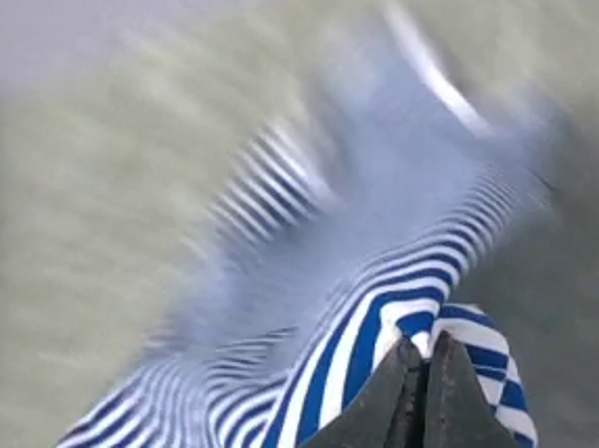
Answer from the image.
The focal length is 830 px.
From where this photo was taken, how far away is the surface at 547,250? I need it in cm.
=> 49.0 cm, roughly.
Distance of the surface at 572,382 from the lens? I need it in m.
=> About 0.456 m from the camera.
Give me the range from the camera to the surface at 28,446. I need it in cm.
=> It's roughly 68.7 cm from the lens.
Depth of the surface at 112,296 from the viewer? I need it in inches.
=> The camera is 27.1 in from the surface at 112,296.
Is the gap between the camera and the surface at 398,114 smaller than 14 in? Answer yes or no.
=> no
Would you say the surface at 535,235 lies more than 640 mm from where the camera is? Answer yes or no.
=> no
